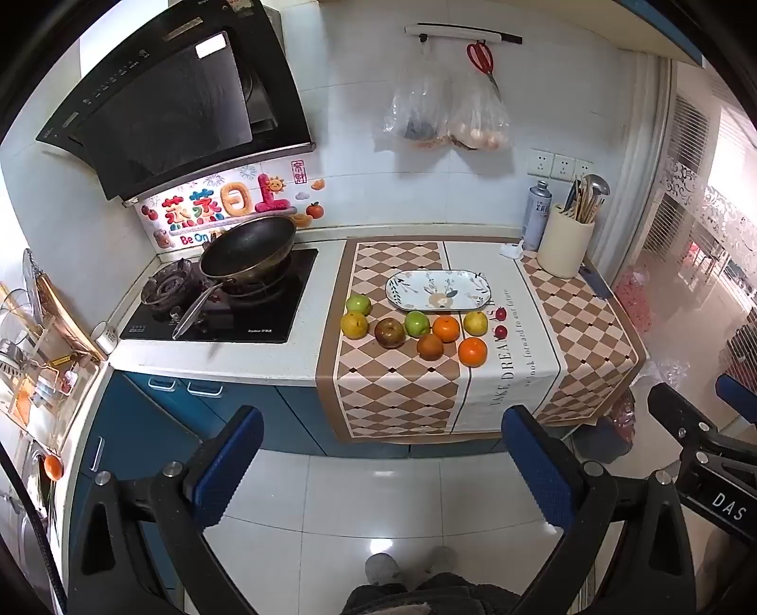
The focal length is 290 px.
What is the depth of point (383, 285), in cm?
80.8
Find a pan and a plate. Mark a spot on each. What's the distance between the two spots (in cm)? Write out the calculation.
Pan: pixel (248, 250), depth ~ 84.3 cm
Plate: pixel (419, 289), depth ~ 77.2 cm
Gap across the image ~ 54.7 cm
Depth gap = 84.3 - 77.2 = 7.1 cm
Straight-line distance = sqrt(gap across the image**2 + depth gap**2) = sqrt(54.7**2 + 7.1**2) = 55.2 cm
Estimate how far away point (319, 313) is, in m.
0.746
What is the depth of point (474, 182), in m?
0.823
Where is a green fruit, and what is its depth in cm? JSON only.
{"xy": [416, 321], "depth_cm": 64.7}
